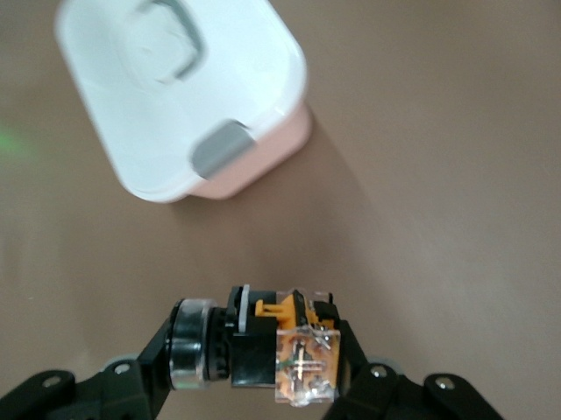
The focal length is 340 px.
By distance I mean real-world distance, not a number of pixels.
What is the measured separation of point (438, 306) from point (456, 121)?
22.6cm

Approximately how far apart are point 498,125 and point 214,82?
0.33 m

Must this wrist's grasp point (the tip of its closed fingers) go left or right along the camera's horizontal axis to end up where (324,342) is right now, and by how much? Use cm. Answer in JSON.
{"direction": "right", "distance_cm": 2.6}

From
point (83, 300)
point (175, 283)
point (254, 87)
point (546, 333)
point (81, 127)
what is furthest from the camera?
point (81, 127)

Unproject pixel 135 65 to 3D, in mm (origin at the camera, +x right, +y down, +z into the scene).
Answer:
(-159, -158, 364)

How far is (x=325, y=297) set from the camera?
148 millimetres

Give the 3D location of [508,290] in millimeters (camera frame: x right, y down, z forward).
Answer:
(251, 89, 373)

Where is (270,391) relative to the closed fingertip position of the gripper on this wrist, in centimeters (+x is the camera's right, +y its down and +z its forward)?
(-0.5, 17.5, 27.5)

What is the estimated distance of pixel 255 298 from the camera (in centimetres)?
14.0

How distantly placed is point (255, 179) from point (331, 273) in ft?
0.55

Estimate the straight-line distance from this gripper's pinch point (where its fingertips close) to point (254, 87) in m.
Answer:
0.23

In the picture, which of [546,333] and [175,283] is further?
[175,283]

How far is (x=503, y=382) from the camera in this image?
1.189 feet

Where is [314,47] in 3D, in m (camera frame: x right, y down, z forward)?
(0.046, -0.237, 0.488)

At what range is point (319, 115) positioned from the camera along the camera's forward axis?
1.545ft

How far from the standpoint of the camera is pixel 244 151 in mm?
321

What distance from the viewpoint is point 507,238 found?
1.249ft

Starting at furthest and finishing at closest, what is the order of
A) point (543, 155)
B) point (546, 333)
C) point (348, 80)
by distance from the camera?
point (348, 80) > point (543, 155) > point (546, 333)

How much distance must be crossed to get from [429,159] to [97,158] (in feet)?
1.75

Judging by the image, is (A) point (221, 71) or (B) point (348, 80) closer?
(A) point (221, 71)

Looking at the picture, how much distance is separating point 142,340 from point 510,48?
63.5 cm

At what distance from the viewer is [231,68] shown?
32.1 cm

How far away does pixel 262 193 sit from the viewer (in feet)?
1.58

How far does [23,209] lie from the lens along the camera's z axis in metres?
0.63

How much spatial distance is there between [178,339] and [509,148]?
42.3 cm

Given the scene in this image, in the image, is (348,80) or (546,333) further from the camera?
(348,80)

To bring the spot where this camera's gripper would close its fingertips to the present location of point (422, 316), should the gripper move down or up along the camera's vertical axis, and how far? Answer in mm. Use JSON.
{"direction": "down", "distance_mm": 64}
